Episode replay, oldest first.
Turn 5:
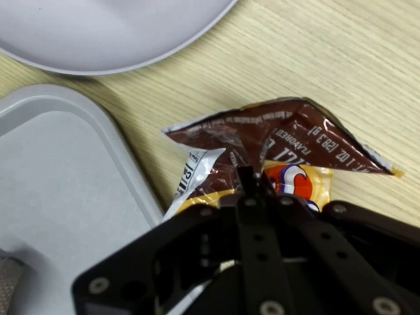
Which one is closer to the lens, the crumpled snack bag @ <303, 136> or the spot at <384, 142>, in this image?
crumpled snack bag @ <303, 136>

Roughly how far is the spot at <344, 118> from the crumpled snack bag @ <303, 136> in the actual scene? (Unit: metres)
0.090

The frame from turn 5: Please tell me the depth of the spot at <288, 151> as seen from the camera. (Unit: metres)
0.160

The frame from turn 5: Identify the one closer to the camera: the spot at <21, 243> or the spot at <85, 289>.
spot at <85, 289>

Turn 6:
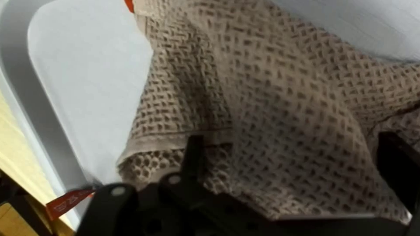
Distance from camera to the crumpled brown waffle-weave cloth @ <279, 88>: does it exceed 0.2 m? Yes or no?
no

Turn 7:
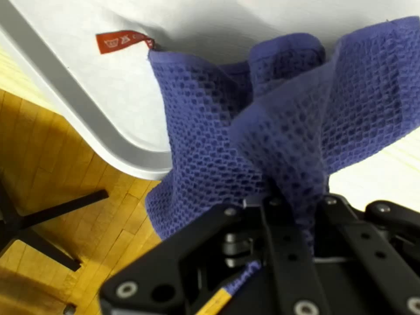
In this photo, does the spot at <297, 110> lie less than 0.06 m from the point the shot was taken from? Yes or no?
no

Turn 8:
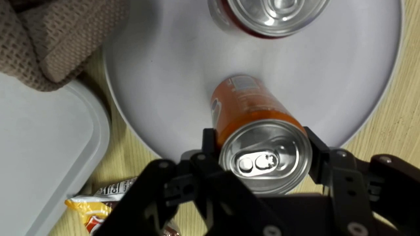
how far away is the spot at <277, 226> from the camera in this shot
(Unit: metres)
0.070

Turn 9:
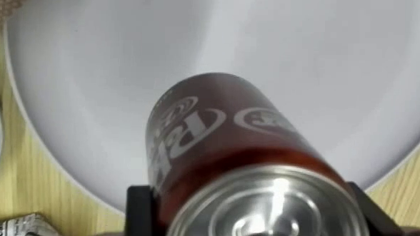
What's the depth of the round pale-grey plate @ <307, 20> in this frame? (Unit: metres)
0.307

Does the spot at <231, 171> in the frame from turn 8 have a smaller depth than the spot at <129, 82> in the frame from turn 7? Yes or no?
yes

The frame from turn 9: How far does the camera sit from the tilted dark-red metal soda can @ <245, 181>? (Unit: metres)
0.135

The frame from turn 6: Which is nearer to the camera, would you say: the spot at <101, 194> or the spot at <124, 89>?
spot at <101, 194>

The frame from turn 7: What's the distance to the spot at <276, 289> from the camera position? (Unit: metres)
0.075

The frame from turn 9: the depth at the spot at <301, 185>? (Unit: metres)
0.138

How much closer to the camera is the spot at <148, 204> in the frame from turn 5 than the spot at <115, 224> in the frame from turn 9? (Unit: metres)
0.117

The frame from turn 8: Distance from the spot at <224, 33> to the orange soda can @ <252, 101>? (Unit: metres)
0.088

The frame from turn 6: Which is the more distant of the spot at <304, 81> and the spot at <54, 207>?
spot at <54, 207>

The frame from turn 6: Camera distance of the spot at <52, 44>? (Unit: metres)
0.216

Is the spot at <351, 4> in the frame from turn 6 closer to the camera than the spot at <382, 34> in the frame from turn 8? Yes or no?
yes

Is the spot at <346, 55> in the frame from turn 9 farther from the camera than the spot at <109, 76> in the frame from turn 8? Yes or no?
yes

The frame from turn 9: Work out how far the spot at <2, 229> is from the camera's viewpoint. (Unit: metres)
0.324

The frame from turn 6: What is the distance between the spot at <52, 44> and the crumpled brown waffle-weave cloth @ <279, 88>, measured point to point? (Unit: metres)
0.163

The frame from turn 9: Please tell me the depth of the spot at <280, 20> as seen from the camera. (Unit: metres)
0.305

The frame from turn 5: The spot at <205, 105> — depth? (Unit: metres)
0.232

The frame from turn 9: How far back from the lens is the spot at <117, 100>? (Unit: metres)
0.307

